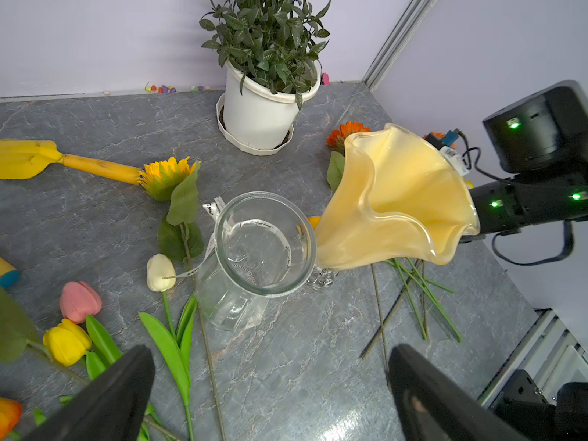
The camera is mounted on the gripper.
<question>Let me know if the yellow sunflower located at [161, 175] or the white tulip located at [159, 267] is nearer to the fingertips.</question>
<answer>the white tulip</answer>
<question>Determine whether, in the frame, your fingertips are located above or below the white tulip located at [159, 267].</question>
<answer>below</answer>
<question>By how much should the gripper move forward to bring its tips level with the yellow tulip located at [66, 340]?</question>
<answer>0.12 m</answer>
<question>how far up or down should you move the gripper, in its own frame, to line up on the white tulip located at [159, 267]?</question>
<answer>0.11 m down</answer>
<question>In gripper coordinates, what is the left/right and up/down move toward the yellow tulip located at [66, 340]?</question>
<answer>0.21 m left, 0.14 m down</answer>
